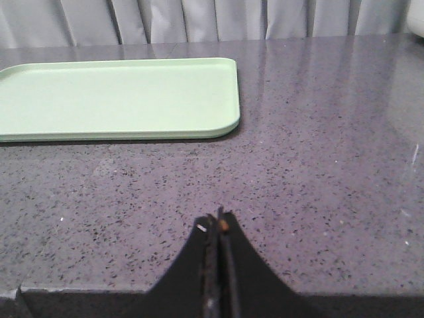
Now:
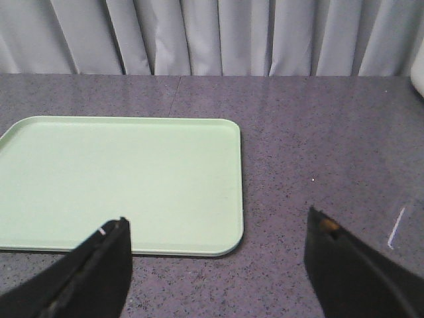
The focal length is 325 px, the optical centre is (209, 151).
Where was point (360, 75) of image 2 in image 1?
[356, 33]
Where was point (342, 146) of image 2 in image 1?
[343, 72]
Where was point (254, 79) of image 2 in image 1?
[251, 41]
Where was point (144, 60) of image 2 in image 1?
[140, 28]
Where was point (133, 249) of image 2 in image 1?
[121, 136]
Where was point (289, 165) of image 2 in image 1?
[288, 85]
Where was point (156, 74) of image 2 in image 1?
[152, 42]
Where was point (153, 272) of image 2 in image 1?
[141, 152]
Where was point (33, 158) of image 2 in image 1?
[22, 89]
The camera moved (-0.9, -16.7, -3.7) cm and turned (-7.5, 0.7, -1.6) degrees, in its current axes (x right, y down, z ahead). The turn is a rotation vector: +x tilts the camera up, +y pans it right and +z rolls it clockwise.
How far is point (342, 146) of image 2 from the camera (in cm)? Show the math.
Same point in image 1: (343, 72)
Lens distortion: small
Corrected for the turn = (343, 72) rotated by (7.5, -0.7, 1.6) degrees = (347, 30)
Disparity in y = 30 - 146 = -116 px
Pixels from centre = 30 - 151 = -121 px
Depth = (focal length · move down - pixels from centre · move ahead) / disparity = (325 · (-16.7) - (-121) · (-3.7)) / (-116) = (-5427.5 - 447.7) / (-116) = -5875.2 / (-116) = 50.6 cm
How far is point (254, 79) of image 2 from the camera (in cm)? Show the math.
Same point in image 1: (251, 41)
Lens distortion: small
Corrected for the turn = (251, 41) rotated by (7.5, -0.7, 1.6) degrees = (253, -7)
Disparity in y = -7 - 79 = -86 px
Pixels from centre = -7 - 151 = -158 px
Depth = (focal length · move down - pixels from centre · move ahead) / disparity = (325 · (-16.7) - (-158) · (-3.7)) / (-86) = (-5427.5 - 584.6) / (-86) = -6012.1 / (-86) = 69.9 cm
